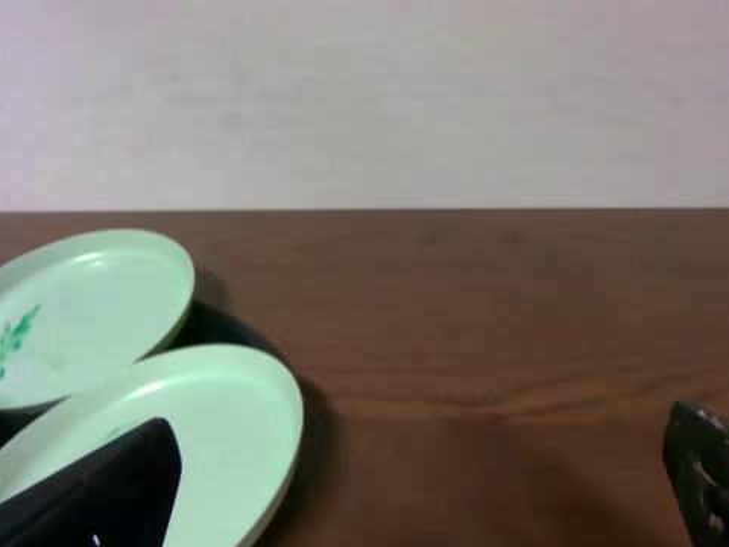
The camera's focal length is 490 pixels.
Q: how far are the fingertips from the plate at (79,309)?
404 mm.
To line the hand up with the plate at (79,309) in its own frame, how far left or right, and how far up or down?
269 mm left / 122 mm down.
